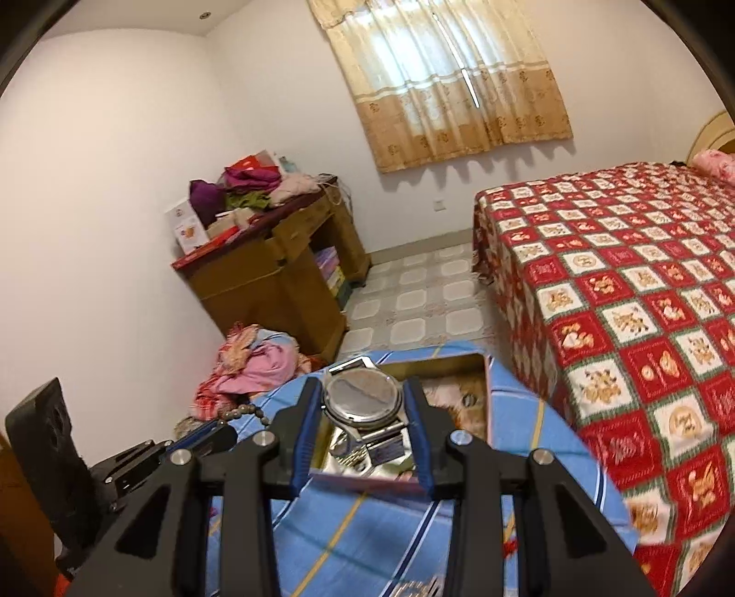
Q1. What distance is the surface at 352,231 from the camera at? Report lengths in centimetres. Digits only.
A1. 206.5

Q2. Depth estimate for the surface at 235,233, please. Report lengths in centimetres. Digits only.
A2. 107.9

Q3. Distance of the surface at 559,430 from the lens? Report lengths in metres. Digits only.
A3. 0.217

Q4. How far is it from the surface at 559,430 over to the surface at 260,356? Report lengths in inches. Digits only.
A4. 47.2

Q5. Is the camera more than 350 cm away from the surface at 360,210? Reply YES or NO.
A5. NO

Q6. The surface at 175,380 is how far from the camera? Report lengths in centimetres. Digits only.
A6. 112.1

